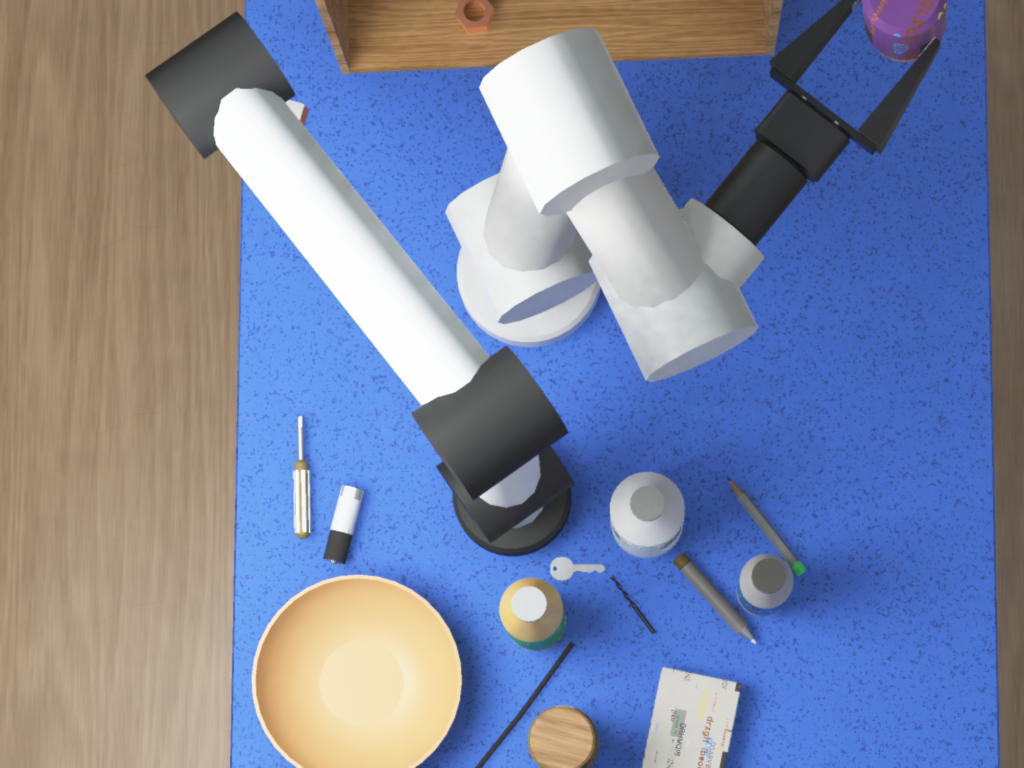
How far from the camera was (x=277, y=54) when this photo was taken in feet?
9.63

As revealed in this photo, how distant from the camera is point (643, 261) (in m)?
2.46

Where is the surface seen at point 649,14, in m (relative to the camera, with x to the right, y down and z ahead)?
(0.129, -0.347, 2.919)

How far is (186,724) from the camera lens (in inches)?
136.51

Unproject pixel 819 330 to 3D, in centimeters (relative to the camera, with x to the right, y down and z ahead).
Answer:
(28.4, -4.9, 287.3)

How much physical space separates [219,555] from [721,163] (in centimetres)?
88.7

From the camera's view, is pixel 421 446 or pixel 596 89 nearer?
pixel 596 89

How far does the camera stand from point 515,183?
2.48 metres

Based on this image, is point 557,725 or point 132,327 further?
point 132,327

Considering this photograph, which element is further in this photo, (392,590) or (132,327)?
(132,327)

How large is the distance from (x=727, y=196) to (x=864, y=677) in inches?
21.04

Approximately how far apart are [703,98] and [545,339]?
0.28m

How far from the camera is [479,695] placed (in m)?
2.83

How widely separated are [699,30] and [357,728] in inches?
28.50

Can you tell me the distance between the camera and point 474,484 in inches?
91.92

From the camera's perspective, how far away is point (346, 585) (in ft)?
9.23

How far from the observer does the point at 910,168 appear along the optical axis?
2894mm
